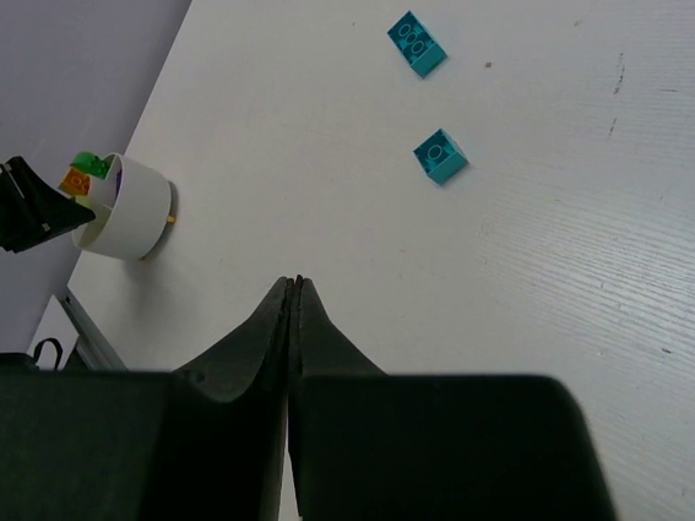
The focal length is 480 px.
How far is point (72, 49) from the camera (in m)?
0.87
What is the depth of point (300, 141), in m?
0.57
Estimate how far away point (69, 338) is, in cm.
83.5
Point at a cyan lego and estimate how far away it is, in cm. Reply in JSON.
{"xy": [416, 43], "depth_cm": 46.1}
